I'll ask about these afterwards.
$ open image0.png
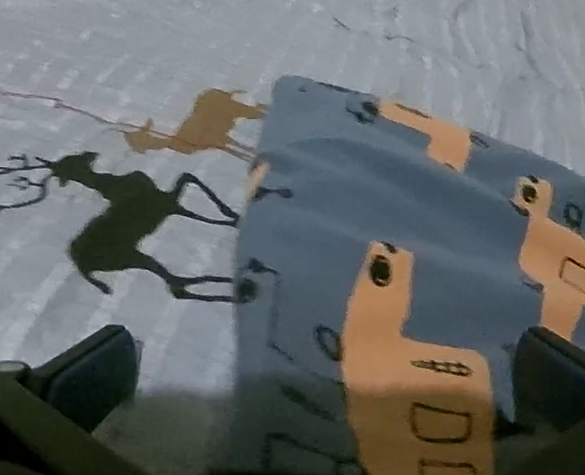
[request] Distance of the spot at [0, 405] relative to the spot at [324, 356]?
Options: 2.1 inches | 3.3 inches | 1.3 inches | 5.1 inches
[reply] 3.3 inches
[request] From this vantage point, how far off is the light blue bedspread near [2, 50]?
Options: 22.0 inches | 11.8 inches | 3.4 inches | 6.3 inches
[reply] 11.8 inches
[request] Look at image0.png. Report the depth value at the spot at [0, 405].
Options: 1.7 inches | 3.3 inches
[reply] 3.3 inches
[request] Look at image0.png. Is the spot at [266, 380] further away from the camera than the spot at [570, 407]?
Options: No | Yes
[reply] Yes
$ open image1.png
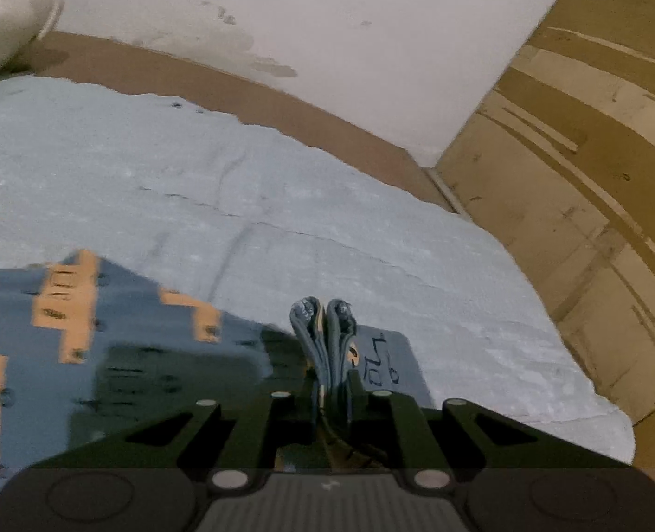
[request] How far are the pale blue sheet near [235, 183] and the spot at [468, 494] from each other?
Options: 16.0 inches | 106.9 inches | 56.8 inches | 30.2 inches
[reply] 16.0 inches
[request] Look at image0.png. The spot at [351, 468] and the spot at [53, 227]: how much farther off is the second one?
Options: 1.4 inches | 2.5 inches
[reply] 2.5 inches
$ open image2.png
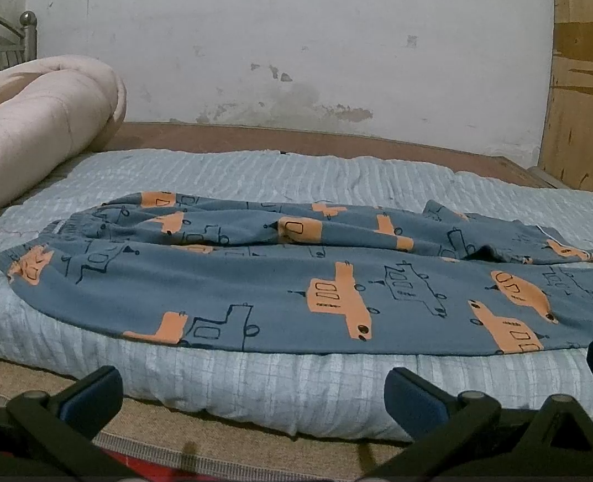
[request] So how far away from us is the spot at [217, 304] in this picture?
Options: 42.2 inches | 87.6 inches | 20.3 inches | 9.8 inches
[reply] 9.8 inches
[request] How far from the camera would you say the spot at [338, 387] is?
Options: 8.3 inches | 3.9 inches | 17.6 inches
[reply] 8.3 inches
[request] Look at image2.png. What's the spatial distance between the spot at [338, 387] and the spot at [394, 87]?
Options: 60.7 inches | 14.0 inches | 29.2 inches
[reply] 60.7 inches
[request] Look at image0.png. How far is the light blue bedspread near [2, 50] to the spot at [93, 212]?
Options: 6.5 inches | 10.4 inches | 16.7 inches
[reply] 6.5 inches
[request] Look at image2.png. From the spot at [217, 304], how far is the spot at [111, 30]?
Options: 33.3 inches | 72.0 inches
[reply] 72.0 inches
